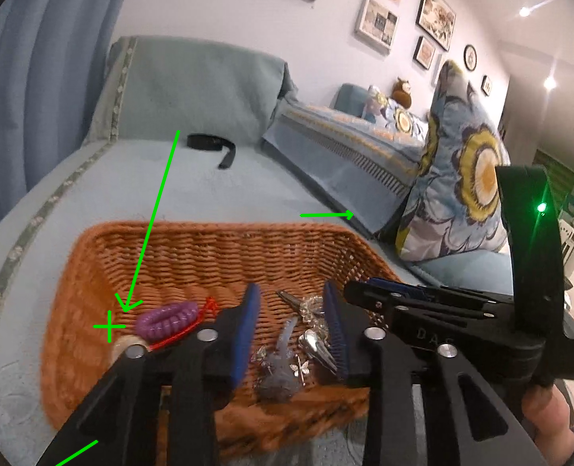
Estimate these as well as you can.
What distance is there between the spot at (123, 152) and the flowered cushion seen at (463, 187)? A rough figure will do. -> 0.84 metres.
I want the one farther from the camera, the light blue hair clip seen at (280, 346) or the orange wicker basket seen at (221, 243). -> The orange wicker basket.
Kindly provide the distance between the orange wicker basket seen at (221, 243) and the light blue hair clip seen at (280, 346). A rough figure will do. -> 0.11 metres.
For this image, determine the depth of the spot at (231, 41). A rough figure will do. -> 0.86 metres.
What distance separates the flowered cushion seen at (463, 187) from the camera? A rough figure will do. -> 0.33 metres.
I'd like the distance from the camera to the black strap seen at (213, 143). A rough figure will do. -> 0.79 metres.
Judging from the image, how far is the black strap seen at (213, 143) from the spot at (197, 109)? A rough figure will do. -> 0.20 metres.
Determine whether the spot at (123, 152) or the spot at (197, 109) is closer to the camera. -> The spot at (123, 152).
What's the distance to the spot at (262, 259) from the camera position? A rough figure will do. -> 0.25 metres.
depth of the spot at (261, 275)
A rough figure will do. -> 0.25 metres.
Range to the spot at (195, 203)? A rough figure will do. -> 0.40 metres.
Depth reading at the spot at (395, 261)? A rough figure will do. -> 0.42 metres.
